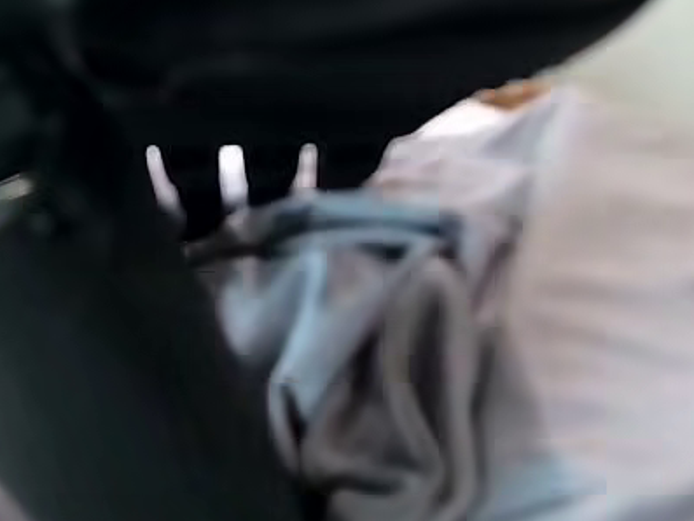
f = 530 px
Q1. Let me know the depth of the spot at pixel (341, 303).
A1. Approx. 105 mm

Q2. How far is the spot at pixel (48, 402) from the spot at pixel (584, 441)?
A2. Approx. 105 mm

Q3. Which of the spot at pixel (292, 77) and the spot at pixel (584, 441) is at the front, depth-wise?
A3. The spot at pixel (292, 77)

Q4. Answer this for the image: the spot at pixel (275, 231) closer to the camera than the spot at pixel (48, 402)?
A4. Nope

